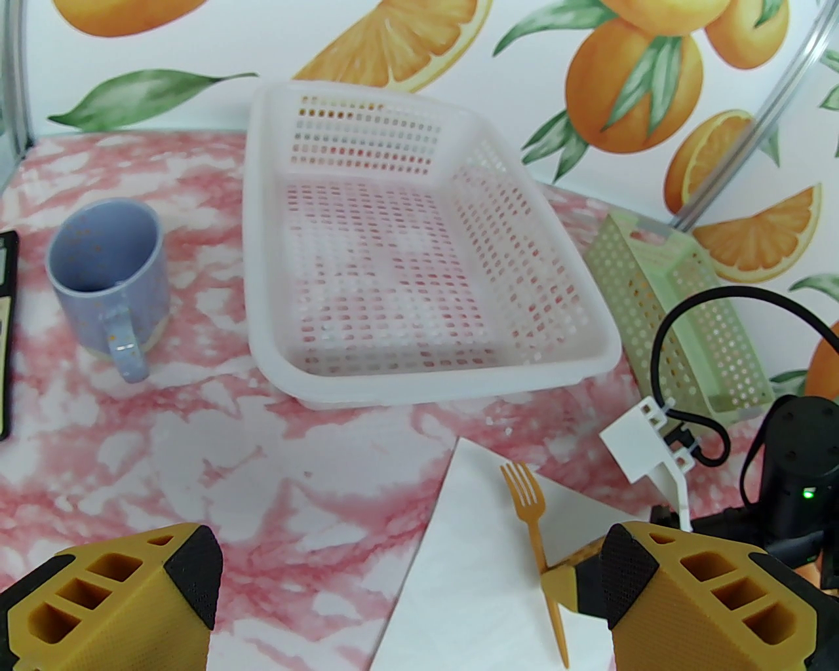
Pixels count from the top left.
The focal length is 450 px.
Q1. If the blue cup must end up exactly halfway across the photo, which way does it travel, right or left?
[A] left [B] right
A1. [B]

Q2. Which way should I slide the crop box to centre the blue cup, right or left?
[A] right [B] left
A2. [B]

